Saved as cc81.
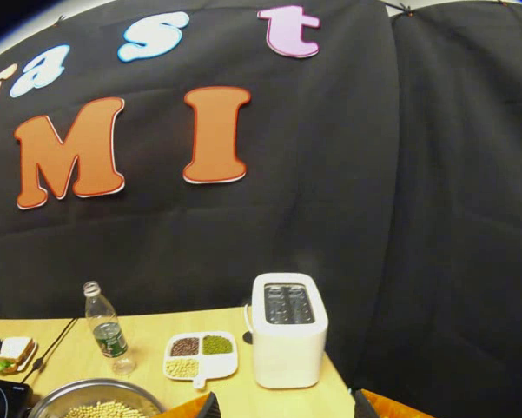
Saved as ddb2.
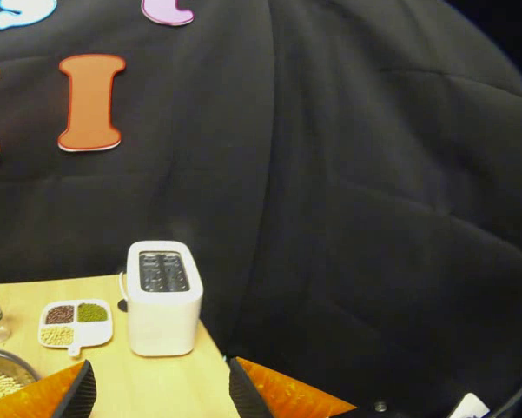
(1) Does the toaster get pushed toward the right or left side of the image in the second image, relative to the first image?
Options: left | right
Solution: left
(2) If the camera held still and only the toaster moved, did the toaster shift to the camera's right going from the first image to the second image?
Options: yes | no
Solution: no
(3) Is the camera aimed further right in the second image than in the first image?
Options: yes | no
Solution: yes
